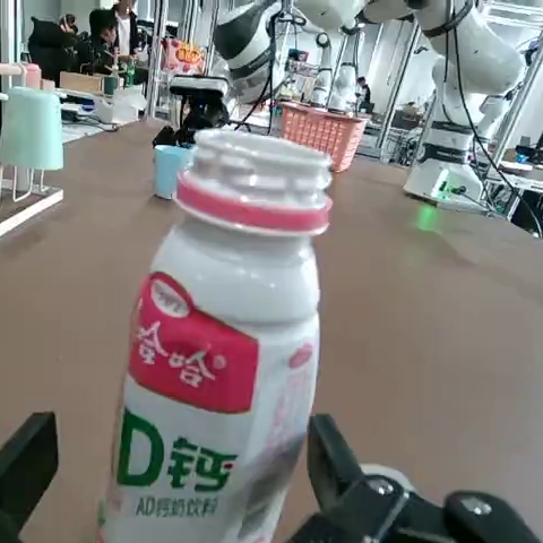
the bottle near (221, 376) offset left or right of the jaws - 12 millimetres to the right
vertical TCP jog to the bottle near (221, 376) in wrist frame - 33 millimetres up
